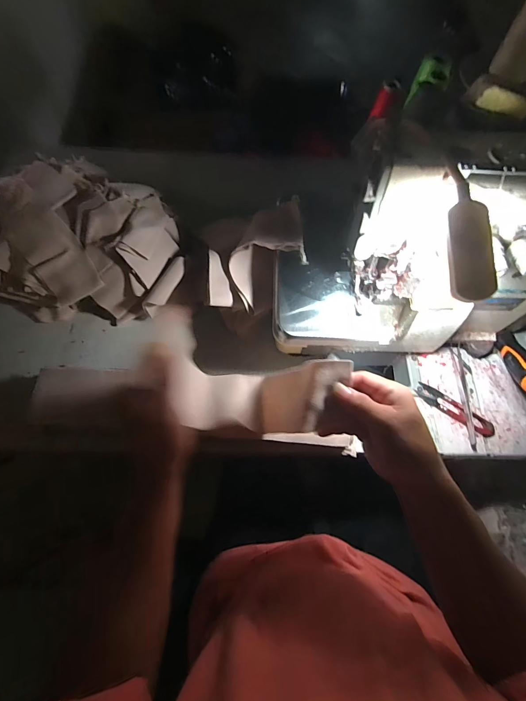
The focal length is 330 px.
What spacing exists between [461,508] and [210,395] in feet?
0.854

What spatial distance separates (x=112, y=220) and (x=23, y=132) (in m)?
1.215

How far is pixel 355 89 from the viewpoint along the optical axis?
196.2 cm

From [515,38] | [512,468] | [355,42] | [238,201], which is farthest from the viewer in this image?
[355,42]

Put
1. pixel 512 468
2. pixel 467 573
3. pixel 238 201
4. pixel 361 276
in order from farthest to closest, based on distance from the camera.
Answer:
pixel 238 201 → pixel 512 468 → pixel 361 276 → pixel 467 573

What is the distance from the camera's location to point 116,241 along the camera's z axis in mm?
407

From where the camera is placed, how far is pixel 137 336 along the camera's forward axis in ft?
1.459

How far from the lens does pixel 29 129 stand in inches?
48.23

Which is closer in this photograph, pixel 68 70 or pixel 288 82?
pixel 68 70

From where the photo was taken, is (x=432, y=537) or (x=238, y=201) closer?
(x=432, y=537)

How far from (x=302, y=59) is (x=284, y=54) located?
0.486 feet

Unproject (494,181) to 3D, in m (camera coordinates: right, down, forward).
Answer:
(0.194, -0.142, 0.272)

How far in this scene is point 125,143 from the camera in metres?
1.891

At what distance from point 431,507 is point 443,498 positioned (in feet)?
0.049

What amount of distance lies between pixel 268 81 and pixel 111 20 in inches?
40.38

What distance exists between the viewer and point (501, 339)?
17.90 inches

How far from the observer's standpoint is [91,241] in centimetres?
42.0

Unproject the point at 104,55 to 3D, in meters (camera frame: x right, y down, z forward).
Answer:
(-0.795, -1.480, 1.638)

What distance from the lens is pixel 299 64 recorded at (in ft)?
7.093

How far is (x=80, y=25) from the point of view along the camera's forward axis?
147.6 cm

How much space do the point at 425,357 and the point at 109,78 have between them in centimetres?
215.1

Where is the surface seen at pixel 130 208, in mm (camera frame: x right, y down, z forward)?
(-175, -187, 429)

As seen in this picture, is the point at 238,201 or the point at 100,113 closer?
the point at 238,201
